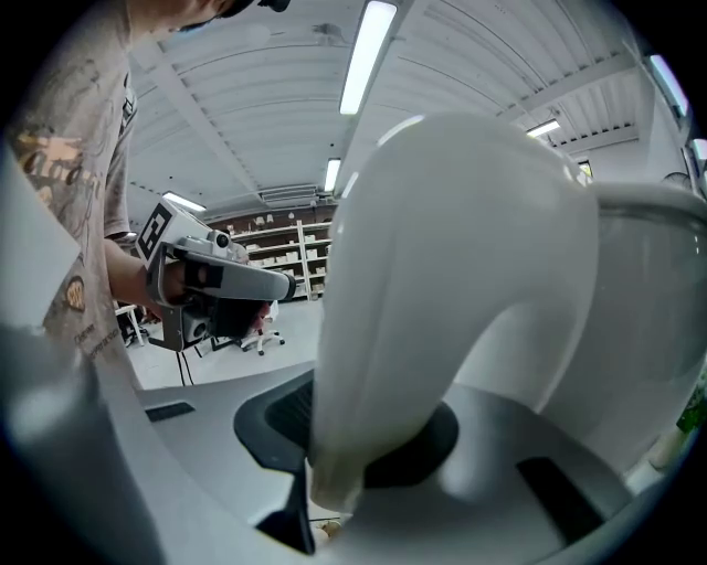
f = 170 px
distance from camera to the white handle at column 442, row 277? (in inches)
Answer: That's 1.7 inches.
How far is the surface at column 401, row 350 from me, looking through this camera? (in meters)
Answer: Estimated at 0.045 meters.
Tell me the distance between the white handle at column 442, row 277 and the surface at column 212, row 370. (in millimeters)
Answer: About 2200 millimeters.
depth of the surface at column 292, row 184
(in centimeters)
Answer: The surface at column 292, row 184 sits about 335.3 centimeters away.
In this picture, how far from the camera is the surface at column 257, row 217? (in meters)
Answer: 3.606 meters.
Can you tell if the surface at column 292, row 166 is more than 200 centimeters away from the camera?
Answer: Yes
